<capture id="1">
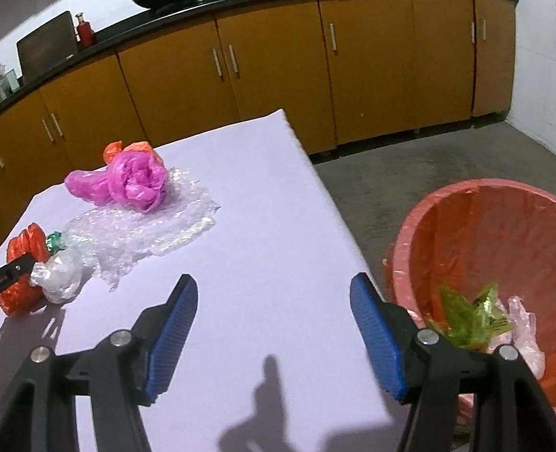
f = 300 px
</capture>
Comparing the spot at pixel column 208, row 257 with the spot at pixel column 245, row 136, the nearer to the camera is the spot at pixel column 208, row 257.
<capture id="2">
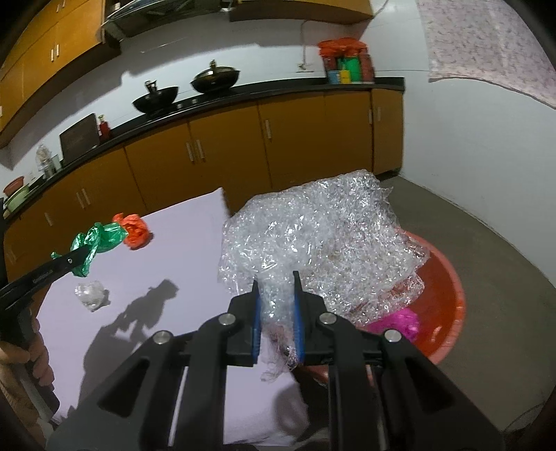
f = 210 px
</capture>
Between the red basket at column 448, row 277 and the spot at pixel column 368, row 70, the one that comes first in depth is the red basket at column 448, row 277.
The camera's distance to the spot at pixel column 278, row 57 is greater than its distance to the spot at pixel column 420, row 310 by 101.4 centimetres.
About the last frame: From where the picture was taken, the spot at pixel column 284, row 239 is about 13.9 centimetres away.
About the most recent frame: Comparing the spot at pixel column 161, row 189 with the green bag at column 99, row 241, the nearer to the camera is the green bag at column 99, row 241.
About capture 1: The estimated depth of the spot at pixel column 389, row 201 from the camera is 102.3 centimetres.
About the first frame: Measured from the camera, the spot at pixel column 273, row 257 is 25.6 centimetres away.
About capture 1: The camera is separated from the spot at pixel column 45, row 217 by 40.6 centimetres.
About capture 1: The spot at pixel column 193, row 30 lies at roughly 82.6 centimetres from the camera.
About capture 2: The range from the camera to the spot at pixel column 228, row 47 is 114.8 centimetres.
